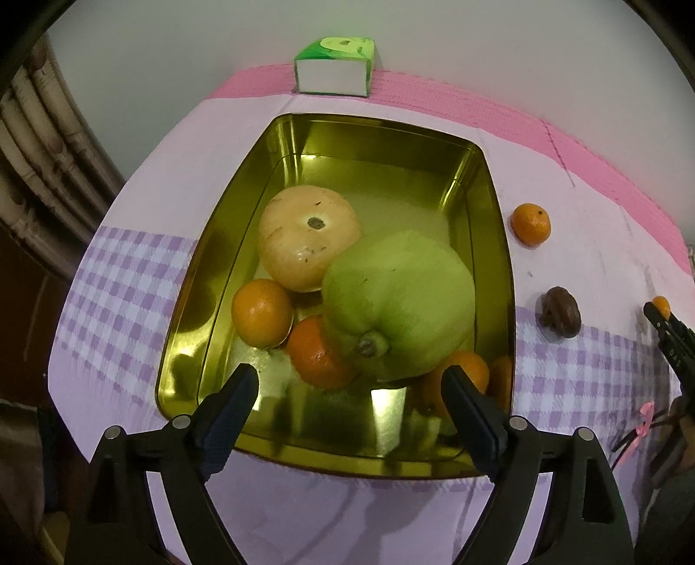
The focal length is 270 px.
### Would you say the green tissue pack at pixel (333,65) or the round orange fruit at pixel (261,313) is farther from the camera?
the green tissue pack

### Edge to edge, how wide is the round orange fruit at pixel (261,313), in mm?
about 35 millimetres

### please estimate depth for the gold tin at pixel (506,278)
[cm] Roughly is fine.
about 13 centimetres

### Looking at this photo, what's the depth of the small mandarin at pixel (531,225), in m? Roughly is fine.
about 0.18 metres

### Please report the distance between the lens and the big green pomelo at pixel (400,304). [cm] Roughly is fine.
about 9 centimetres

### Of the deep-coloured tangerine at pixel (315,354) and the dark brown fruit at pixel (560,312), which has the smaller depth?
the deep-coloured tangerine

